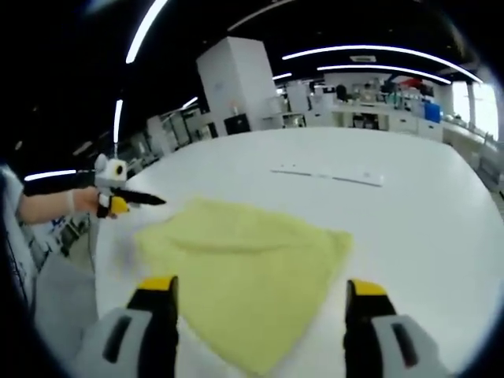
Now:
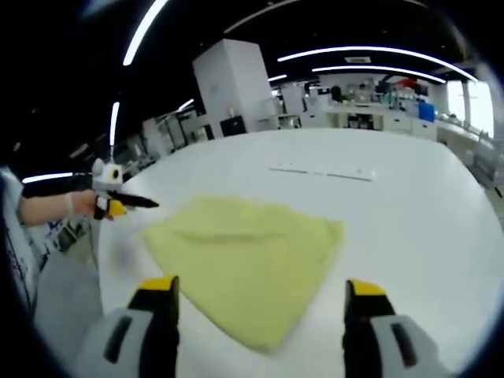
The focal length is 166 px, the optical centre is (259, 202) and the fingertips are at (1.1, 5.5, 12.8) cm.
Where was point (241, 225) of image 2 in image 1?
[239, 234]
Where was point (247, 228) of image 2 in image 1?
[245, 238]
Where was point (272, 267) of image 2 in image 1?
[270, 284]
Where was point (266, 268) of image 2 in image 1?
[264, 285]
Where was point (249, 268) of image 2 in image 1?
[246, 285]
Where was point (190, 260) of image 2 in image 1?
[187, 269]
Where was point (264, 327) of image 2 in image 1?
[260, 351]
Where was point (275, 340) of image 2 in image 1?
[272, 364]
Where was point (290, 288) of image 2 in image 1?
[290, 309]
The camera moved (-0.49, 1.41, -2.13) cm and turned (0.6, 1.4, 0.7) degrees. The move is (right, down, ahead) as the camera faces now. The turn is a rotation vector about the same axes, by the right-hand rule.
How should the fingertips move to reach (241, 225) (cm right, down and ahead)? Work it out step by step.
Match in image 1: (239, 234)
Lens distortion: small
Without the rotation = (239, 234) rotated by (-0.6, -1.4, -0.7) degrees = (235, 236)
Disparity in y = 236 - 225 = 11 px
Pixels from centre = 236 - 202 = 34 px
Depth = (focal length * move down - pixels from centre * move ahead) / disparity = (166 * 1.41 - 34 * (-2.13)) / 11 = (234.06 - (-72.42)) / 11 = 306.48 / 11 = 27.9 cm
Right of the camera ~ -3.1 cm
Down from the camera ~ 4.0 cm
Offset = (right, down, depth) - fingertips = (-3.1, 4.0, 27.9) - (1.1, 5.5, 12.8) = (-4.2, -1.5, 15.1) cm
Between the fingers? no
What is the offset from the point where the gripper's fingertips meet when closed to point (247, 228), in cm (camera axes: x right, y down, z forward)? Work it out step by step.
Match in image 1: (245, 238)
Lens distortion: small
Without the rotation = (245, 238) rotated by (-0.6, -1.4, -0.7) degrees = (241, 240)
Disparity in y = 240 - 228 = 12 px
Pixels from centre = 240 - 202 = 38 px
Depth = (focal length * move down - pixels from centre * move ahead) / disparity = (166 * 1.41 - 38 * (-2.13)) / 12 = (234.06 - (-80.94)) / 12 = 315 / 12 = 26.2 cm
Right of the camera = (x - centre x) * depth / focal length = (247 - 259) * 26.2 / 166 = -1.9 cm
Down from the camera = (y - centre y) * depth / focal length = (228 - 202) * 26.2 / 166 = 4.1 cm
Offset = (right, down, depth) - fingertips = (-1.9, 4.1, 26.2) - (1.1, 5.5, 12.8) = (-3.0, -1.4, 13.4) cm
Between the fingers? no
